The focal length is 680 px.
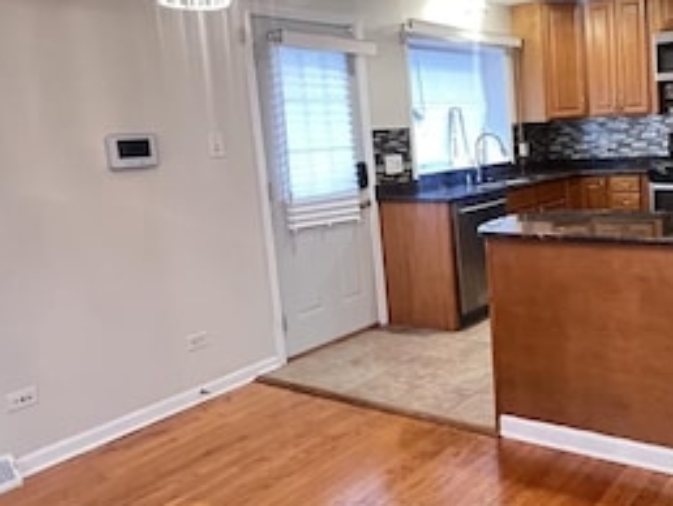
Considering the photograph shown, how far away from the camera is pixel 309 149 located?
4.24 m

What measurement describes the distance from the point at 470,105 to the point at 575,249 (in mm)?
3117

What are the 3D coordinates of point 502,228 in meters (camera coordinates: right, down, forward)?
(0.69, -0.10, 2.75)

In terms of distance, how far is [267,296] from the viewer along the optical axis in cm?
408

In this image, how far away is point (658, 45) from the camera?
4856 mm

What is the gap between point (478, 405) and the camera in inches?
125

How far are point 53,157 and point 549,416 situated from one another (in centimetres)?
233

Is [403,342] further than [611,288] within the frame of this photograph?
Yes

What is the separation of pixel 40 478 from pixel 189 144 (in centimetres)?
157

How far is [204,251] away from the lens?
3.79 m

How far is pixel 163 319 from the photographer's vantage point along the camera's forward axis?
12.0 ft

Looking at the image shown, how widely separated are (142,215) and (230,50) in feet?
3.20

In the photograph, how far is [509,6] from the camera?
5.54 m

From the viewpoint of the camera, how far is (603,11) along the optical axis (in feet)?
16.9

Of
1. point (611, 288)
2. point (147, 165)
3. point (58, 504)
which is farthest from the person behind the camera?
point (147, 165)

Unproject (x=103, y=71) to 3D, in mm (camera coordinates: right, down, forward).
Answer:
(-971, -821, 3374)

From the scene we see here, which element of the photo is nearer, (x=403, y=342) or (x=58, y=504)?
(x=58, y=504)

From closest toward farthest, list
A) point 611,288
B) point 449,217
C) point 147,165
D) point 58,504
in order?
1. point 611,288
2. point 58,504
3. point 147,165
4. point 449,217

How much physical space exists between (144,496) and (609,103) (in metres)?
4.25

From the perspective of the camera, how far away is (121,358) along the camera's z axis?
3530 millimetres

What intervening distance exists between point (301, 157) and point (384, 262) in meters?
0.95

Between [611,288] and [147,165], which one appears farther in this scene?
[147,165]

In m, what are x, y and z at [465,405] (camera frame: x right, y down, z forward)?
(0.63, 0.71, 3.21)
